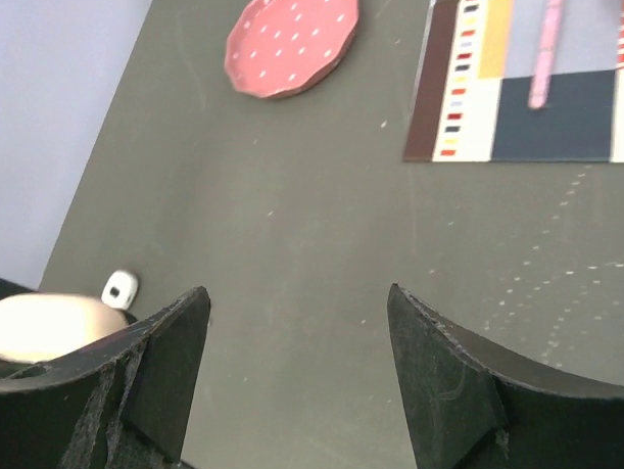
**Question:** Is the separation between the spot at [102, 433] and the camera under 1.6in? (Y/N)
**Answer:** N.

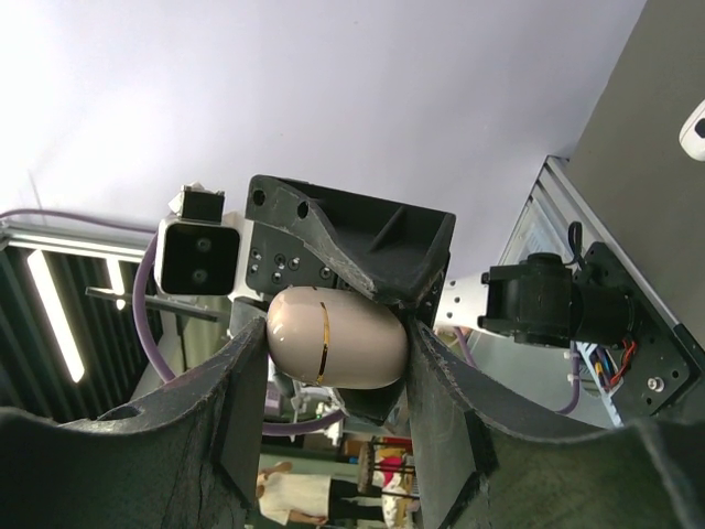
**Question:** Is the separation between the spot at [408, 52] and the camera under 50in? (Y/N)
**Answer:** Y.

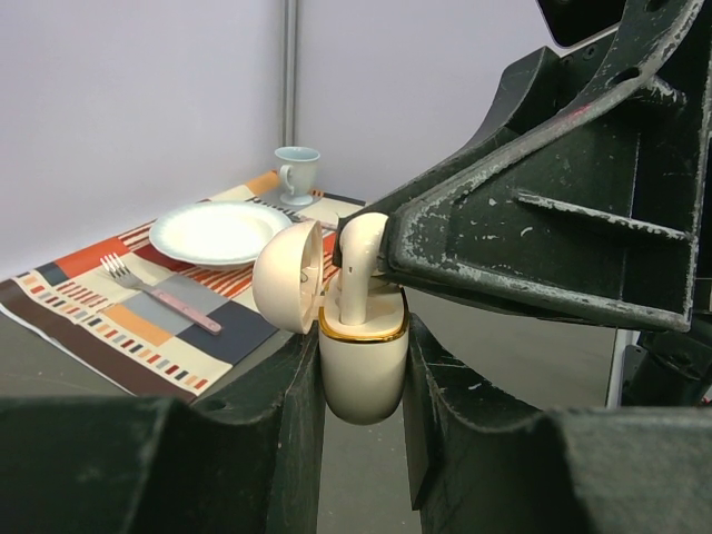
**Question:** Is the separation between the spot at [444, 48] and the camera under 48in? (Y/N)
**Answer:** Y.

